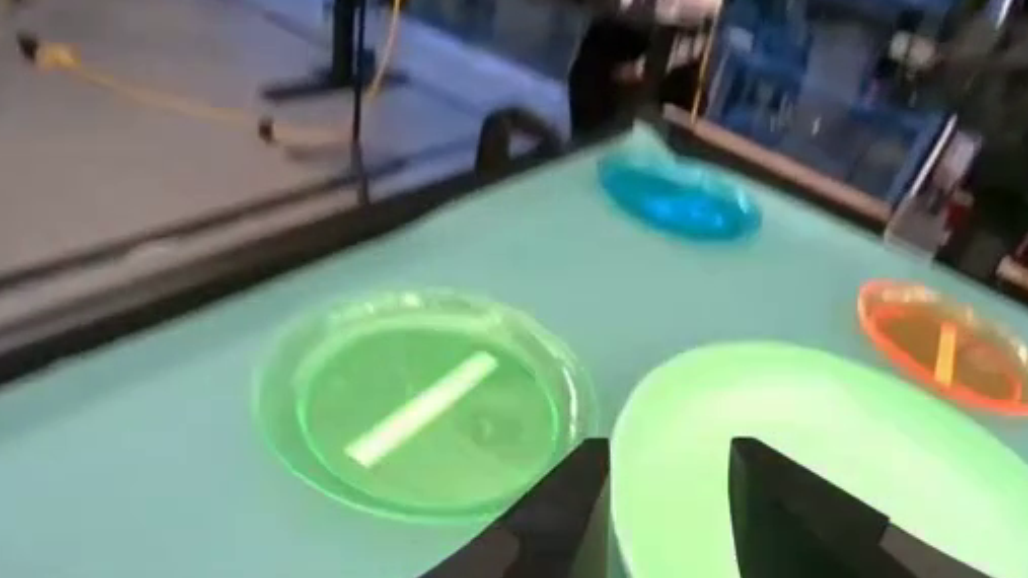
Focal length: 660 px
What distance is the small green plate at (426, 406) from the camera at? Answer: Approximately 32.6 centimeters.
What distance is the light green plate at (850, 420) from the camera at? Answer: Approximately 37.5 centimeters.
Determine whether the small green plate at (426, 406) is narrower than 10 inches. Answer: Yes.
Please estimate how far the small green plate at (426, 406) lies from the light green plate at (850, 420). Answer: Approximately 23.4 centimeters.
